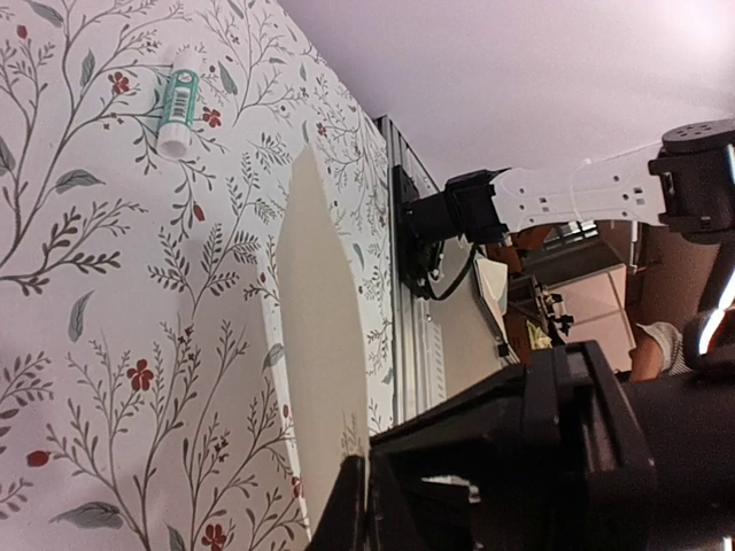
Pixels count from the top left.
Between point column 407, row 386 and point column 420, row 170, what's the distance? In metres, please. Just the number. 0.427
I need to know which is nearer the camera, point column 420, row 170 or point column 407, row 386. point column 407, row 386
Depth-wise, how much farther is point column 225, row 338 than point column 440, row 460? In metres, please. Just the number. 0.114
Quick one: point column 510, row 96 nearer the lens than point column 434, row 520? Yes or no? no
What distance separates point column 396, row 208 from the camera? In metres, please. Just the number. 0.503
